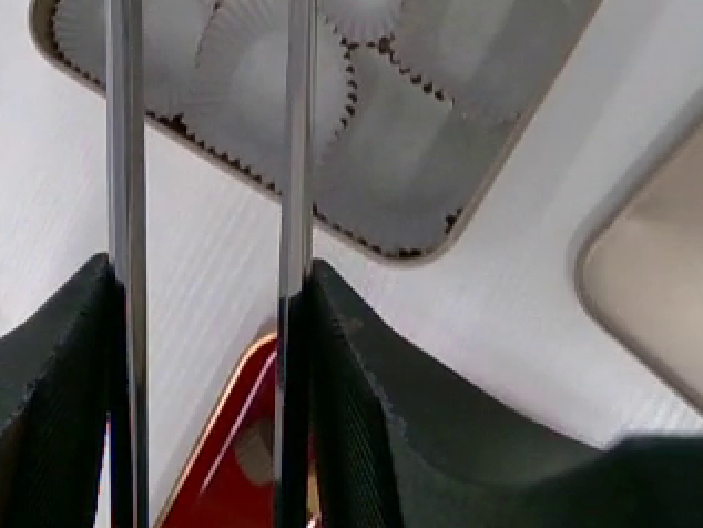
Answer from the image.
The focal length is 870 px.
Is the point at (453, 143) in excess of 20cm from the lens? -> Yes.
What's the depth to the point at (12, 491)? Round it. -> 6cm.
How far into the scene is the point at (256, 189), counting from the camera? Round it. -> 35cm.
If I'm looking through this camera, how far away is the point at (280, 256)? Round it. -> 36cm.
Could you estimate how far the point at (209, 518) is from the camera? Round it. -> 38cm.
